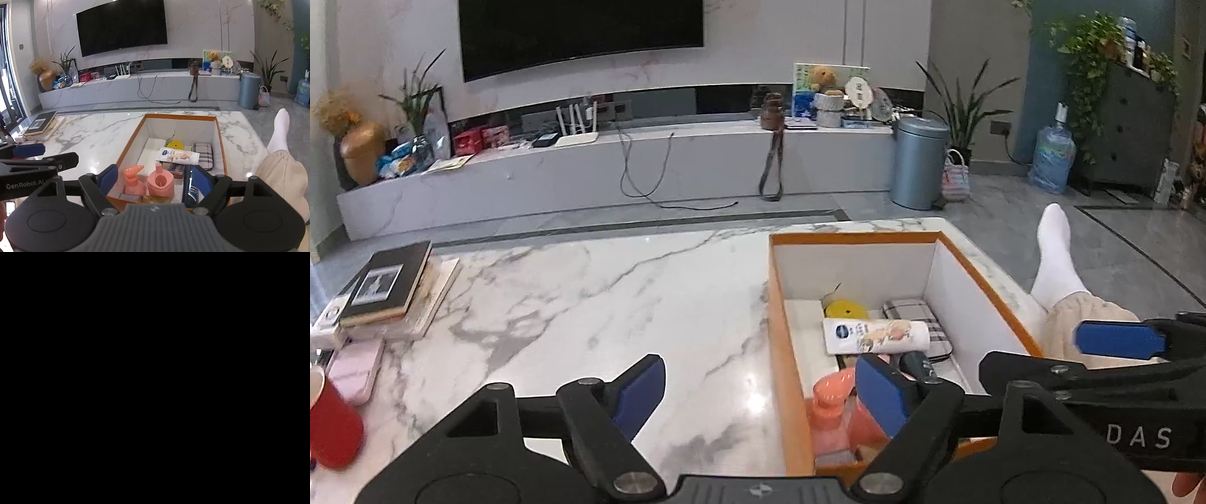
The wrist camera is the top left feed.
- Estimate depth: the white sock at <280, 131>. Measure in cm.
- Depth: 40.5 cm.
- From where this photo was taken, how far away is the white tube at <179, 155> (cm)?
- It's roughly 40.2 cm from the lens.
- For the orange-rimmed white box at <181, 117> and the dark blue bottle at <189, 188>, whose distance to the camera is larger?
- The orange-rimmed white box, I'd say.
